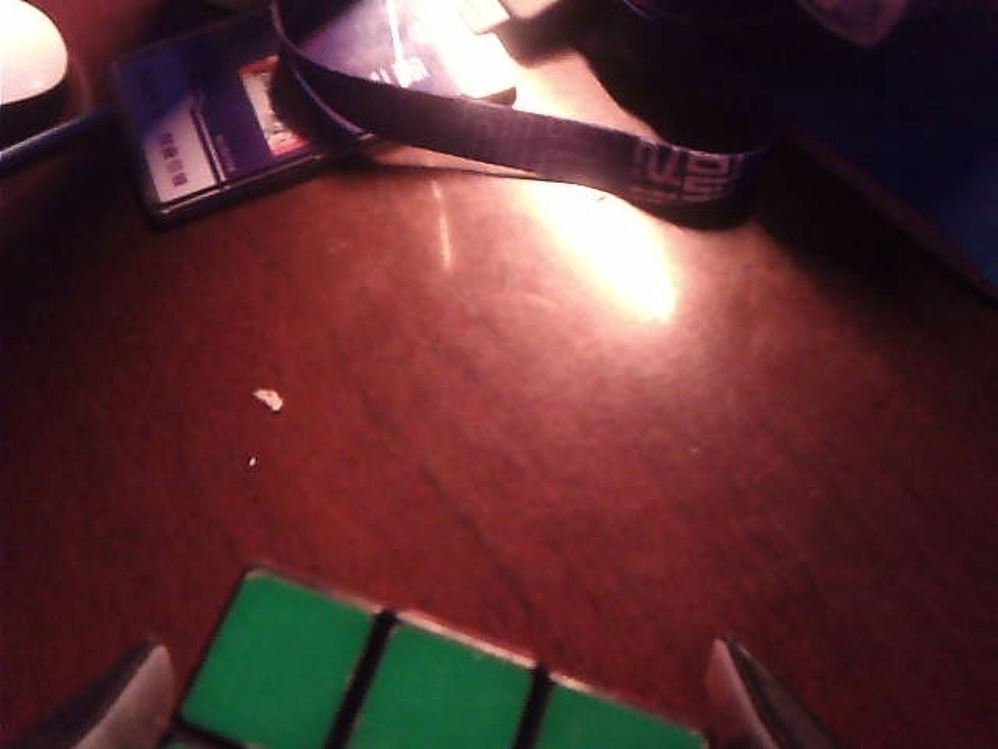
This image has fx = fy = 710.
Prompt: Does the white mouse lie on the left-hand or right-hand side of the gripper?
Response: left

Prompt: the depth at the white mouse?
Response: 0.212 m

